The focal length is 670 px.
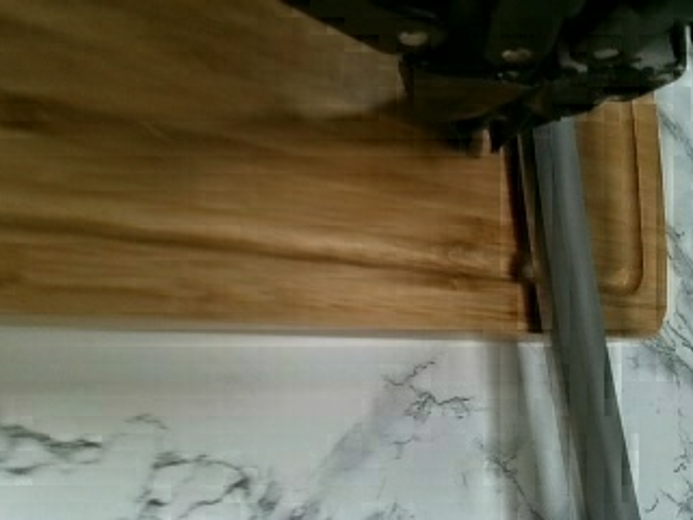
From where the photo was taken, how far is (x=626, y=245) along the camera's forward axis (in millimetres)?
226

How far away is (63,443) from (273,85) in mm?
89

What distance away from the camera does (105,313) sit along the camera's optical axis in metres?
0.12

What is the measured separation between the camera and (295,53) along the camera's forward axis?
0.532 ft

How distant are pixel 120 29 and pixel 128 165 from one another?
2.9cm

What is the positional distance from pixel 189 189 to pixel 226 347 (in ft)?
0.13

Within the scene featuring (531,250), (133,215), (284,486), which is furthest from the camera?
(531,250)

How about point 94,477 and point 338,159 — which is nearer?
point 94,477

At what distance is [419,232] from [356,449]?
58 mm

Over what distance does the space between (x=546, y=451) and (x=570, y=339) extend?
0.168 feet

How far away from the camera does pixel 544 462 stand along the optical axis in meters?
0.21

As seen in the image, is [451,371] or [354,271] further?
[451,371]

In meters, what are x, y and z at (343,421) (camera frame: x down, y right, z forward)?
(0.041, -0.001, 0.170)

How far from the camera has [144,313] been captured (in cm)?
12.9

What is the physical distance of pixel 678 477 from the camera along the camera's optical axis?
9.88 inches

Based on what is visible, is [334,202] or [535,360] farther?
[535,360]

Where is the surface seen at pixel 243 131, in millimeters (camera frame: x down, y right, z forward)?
(-29, -23, 149)

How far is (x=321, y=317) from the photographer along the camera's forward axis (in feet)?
0.49

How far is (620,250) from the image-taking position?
223 mm

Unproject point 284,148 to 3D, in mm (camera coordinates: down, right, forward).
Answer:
(-26, -14, 155)

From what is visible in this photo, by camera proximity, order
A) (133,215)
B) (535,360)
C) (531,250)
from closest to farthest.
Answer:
(133,215) < (531,250) < (535,360)

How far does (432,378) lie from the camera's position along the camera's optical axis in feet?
0.62
